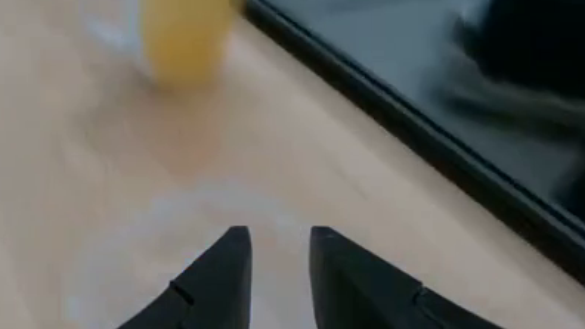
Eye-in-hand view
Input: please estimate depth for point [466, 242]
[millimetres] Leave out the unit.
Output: 296
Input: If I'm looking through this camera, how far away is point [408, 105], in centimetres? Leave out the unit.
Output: 36.0
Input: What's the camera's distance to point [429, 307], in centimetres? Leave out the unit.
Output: 7.1
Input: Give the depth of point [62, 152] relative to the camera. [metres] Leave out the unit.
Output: 0.269
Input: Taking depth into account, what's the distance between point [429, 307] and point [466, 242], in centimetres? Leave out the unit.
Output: 24.0
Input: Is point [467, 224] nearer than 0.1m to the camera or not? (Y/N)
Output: N
